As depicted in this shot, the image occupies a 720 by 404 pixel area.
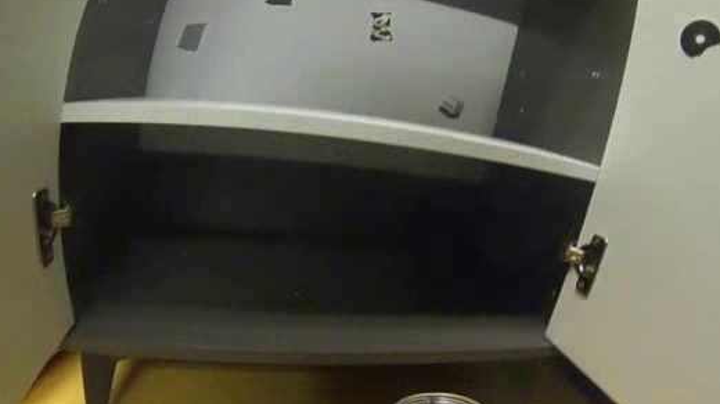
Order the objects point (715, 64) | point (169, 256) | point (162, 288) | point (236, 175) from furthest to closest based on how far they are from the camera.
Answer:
point (236, 175)
point (169, 256)
point (162, 288)
point (715, 64)

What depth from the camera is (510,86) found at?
580mm

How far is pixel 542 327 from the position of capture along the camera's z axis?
1.200ft

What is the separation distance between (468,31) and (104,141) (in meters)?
0.482

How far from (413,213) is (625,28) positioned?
0.356 m

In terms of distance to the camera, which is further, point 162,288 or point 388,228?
point 388,228

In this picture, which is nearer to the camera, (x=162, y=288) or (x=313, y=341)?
(x=313, y=341)

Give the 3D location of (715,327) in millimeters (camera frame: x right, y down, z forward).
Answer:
(223, 81, 202)

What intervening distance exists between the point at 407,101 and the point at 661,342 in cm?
46.2

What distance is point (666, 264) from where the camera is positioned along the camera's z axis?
25.3 cm

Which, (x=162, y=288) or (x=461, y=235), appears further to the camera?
(x=461, y=235)

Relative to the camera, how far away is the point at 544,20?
512 mm

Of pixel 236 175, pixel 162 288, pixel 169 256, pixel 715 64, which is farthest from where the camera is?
pixel 236 175

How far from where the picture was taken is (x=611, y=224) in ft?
1.028

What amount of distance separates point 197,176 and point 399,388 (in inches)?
14.24

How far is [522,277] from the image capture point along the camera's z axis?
0.428 m

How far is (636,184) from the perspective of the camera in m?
0.298

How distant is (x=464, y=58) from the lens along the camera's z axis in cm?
58.3

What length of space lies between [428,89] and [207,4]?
334mm

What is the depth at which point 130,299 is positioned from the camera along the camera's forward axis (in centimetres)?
33.6

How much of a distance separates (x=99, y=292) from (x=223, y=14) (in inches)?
16.32

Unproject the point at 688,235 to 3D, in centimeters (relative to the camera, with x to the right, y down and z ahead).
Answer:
(22.2, 1.7, 24.1)

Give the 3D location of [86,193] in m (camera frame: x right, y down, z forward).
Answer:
(-0.233, -0.019, 0.326)
